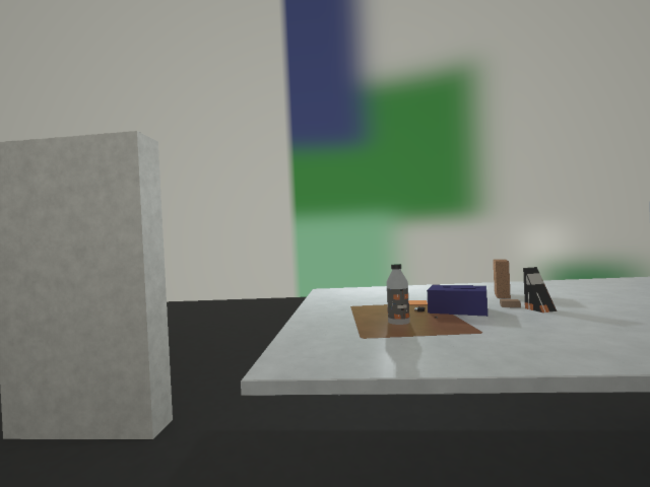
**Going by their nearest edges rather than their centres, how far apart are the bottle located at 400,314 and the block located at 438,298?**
About 112 millimeters.

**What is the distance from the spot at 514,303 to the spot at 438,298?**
About 263 millimeters.

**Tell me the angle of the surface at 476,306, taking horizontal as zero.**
About 90°.

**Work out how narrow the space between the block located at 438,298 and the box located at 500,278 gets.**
About 185 millimeters.

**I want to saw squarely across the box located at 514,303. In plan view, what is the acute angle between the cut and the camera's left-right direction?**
About 72°.

